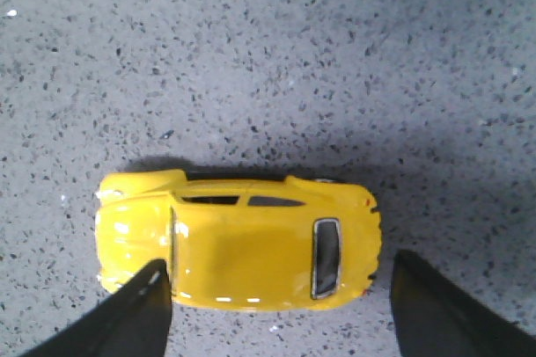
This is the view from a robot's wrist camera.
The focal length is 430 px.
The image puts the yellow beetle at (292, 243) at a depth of 137 millimetres.
